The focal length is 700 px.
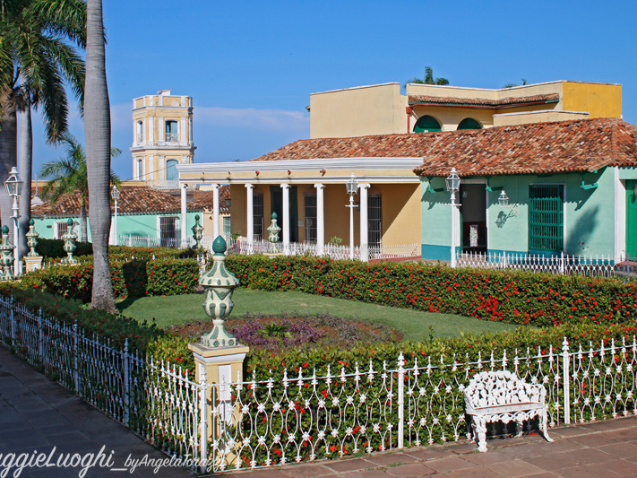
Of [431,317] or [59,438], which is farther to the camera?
[431,317]

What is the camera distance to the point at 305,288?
18200 mm

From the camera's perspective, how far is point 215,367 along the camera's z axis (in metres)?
6.26

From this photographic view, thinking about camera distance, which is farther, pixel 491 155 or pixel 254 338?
pixel 491 155

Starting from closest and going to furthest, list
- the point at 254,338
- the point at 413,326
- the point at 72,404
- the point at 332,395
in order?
the point at 332,395 < the point at 72,404 < the point at 254,338 < the point at 413,326

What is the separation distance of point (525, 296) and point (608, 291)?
1.79 meters

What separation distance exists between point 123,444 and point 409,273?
9550 millimetres

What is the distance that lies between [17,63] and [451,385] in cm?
1682

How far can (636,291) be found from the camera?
37.9 ft

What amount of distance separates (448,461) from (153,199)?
31562 millimetres

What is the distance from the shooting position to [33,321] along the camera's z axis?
10.4m

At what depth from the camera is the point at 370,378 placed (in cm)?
677

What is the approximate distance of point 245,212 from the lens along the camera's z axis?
99.1 feet

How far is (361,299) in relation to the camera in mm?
16735

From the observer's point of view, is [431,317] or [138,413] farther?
[431,317]

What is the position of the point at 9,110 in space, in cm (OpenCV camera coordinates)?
(-876, -363, 1966)

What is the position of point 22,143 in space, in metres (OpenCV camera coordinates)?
(-8.66, -2.81, 20.32)

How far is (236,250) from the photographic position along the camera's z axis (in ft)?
89.5

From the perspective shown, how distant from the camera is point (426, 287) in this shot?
15.3 metres

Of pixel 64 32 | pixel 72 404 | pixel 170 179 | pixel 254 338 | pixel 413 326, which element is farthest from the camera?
pixel 170 179

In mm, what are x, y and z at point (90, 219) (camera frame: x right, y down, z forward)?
(-4556, -395, 13913)

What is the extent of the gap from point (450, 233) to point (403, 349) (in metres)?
16.2

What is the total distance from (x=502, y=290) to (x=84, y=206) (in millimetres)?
23541
